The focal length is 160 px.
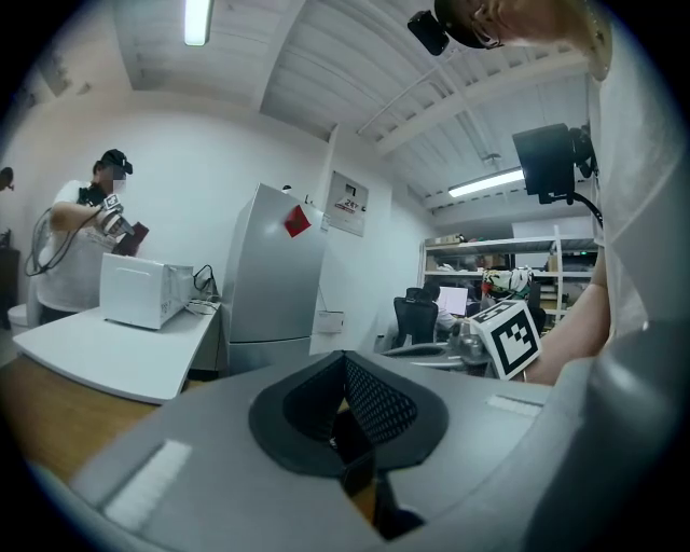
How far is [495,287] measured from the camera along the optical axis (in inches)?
28.70

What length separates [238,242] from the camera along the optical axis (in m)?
0.795

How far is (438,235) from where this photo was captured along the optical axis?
323.6 cm

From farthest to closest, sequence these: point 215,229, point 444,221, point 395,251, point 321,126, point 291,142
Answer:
point 444,221, point 395,251, point 321,126, point 291,142, point 215,229

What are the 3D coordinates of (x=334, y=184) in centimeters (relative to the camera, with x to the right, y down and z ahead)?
(-10.6, -89.2, 147.9)

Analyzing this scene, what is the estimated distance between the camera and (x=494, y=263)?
6.307ft

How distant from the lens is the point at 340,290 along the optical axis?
5.059ft

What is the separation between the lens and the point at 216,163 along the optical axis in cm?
105.0

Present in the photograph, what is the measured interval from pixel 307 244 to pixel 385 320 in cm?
172.3

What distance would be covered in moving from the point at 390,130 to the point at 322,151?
872mm

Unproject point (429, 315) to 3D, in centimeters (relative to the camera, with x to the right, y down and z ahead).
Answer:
(77.8, 37.1, 138.8)

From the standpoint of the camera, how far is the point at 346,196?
61.30 inches

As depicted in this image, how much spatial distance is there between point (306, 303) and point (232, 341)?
18.55 inches

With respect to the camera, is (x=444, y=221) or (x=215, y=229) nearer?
(x=215, y=229)

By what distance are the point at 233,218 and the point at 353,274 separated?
4.010ft

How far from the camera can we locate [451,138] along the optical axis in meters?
1.422

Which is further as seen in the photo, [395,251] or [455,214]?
[455,214]

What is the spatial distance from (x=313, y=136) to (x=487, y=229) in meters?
3.521

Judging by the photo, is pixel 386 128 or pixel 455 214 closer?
pixel 386 128

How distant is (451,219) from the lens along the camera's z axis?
287.4 centimetres

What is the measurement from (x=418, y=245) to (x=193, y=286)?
3077mm

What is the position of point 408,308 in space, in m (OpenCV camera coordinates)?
(0.642, 0.345, 1.594)

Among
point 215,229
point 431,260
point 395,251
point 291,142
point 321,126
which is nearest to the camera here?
point 215,229
